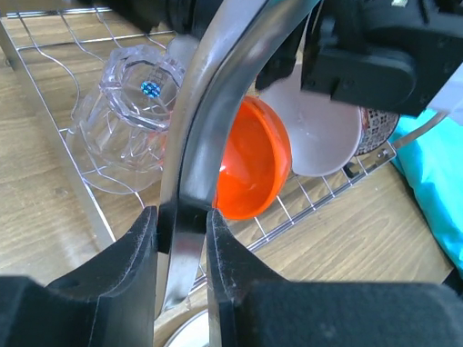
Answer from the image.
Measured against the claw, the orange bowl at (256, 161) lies right.
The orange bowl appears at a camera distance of 30 centimeters.
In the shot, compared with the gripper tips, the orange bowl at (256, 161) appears higher.
